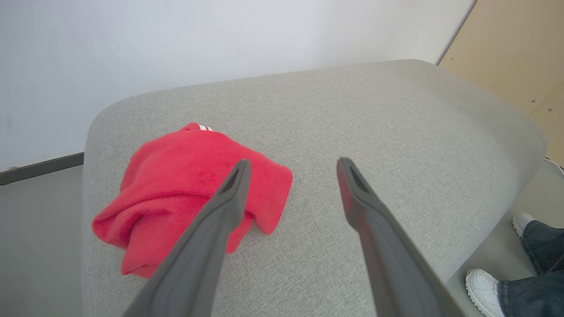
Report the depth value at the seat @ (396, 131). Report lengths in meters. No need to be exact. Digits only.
0.40
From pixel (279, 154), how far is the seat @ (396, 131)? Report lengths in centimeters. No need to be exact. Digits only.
23
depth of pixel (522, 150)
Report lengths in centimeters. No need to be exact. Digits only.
44
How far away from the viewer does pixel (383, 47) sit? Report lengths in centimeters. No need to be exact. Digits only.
86
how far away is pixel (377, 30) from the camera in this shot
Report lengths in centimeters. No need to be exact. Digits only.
79
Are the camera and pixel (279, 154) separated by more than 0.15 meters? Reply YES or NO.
YES
